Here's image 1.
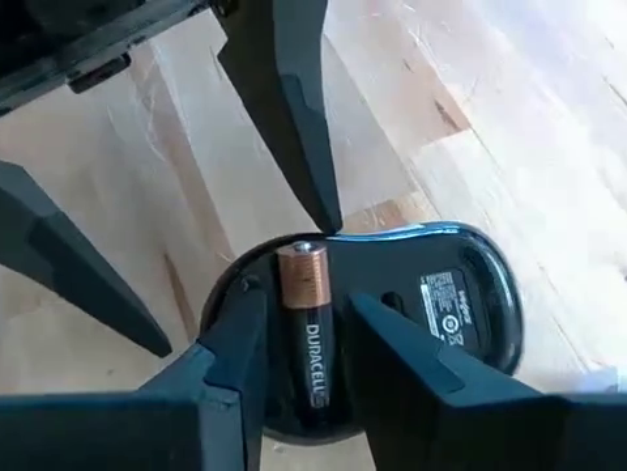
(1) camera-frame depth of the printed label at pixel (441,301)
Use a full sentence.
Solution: The camera is separated from the printed label at pixel (441,301) by 132 millimetres.
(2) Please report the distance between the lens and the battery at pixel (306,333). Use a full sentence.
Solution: The distance from the camera to the battery at pixel (306,333) is 116 millimetres.
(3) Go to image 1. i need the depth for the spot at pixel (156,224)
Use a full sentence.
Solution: Looking through the camera, the spot at pixel (156,224) is about 168 millimetres away.
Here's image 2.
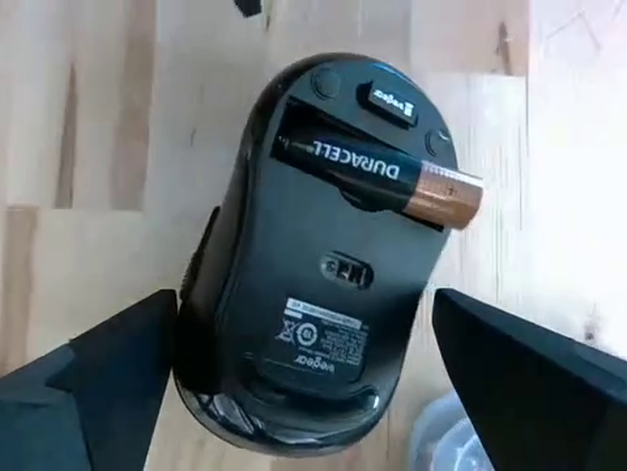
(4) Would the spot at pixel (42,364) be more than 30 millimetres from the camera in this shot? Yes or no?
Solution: yes
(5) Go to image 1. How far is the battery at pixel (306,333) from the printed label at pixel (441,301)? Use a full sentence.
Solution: The actual distance between the battery at pixel (306,333) and the printed label at pixel (441,301) is close to 44 millimetres.
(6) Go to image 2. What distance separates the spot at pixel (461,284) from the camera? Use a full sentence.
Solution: From where the picture was taken, the spot at pixel (461,284) is about 150 millimetres away.
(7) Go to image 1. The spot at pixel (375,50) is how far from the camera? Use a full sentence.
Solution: In camera coordinates, the spot at pixel (375,50) has a depth of 223 millimetres.
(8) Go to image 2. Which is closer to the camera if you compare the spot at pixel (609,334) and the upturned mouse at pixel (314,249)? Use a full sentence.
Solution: Checking the spot at pixel (609,334) against the upturned mouse at pixel (314,249), the one with less depth is the upturned mouse at pixel (314,249).
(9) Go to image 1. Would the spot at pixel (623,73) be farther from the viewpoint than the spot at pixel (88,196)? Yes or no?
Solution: yes
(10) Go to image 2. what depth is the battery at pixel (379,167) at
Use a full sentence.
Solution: Looking through the camera, the battery at pixel (379,167) is about 97 millimetres away.
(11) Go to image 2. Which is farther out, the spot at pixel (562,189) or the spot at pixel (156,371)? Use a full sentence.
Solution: Of the two, the spot at pixel (562,189) and the spot at pixel (156,371), the farther is the spot at pixel (562,189).
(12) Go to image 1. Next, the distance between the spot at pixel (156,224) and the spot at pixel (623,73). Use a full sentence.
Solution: The estimated distance from the spot at pixel (623,73) to the spot at pixel (156,224) is 256 millimetres.
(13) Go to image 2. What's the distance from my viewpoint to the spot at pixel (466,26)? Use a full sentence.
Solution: The spot at pixel (466,26) is at a depth of 155 millimetres.
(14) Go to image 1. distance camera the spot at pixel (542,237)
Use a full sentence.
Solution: The distance from the camera to the spot at pixel (542,237) is 196 millimetres.
